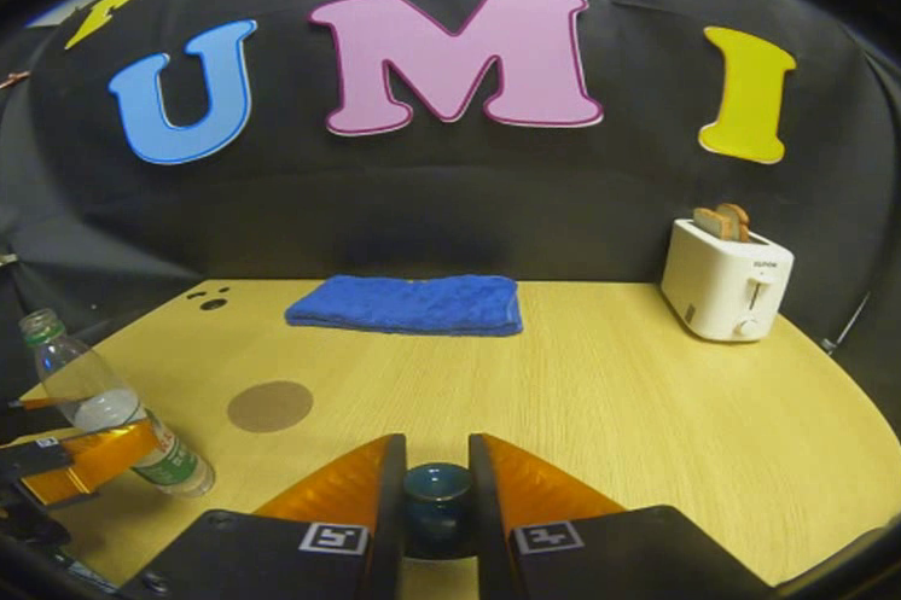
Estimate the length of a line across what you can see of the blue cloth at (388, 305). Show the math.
Actual size ≈ 34.0 cm
Endpoints: (292, 305), (517, 305)
Size in pixels = 517 − 292 = 225 px
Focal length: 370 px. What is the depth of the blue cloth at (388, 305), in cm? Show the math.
Distance = focal length × actual size / size in pixels = 370 × 34.0 / 225 = 55.9 cm
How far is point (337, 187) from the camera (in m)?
0.51
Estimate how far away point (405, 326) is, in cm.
50.6
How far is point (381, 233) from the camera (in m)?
0.57
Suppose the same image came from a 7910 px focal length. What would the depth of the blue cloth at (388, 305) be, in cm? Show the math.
Distance = focal length × actual size / size in pixels = 7910 × 34.0 / 225 = 1195.3 cm
